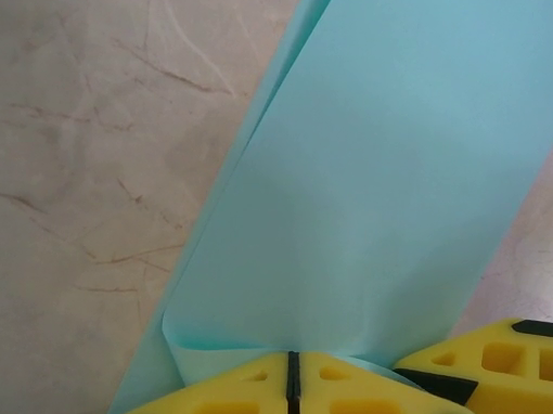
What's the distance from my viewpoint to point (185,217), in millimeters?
Maybe 68 mm.
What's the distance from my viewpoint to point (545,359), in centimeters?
The camera is 10.4 cm from point (545,359).
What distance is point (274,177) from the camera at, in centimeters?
7.6 cm or so.
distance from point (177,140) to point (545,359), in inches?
I get 4.1 in.
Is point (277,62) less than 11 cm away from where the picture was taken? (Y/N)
Y
